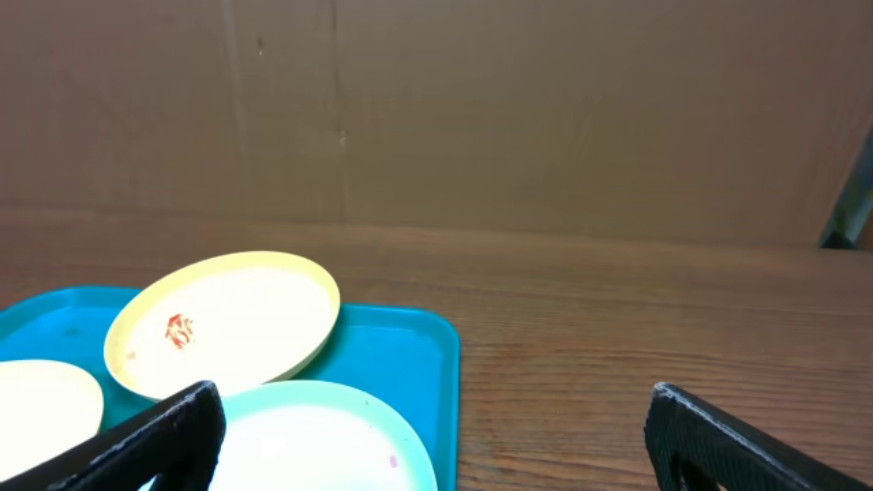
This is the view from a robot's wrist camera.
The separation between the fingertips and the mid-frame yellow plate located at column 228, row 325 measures 14.1 inches.
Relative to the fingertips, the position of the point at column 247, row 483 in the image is lower.
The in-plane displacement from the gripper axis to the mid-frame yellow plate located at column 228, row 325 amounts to 7.3 inches left and 6.3 inches down.
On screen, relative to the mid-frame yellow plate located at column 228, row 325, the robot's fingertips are lower.
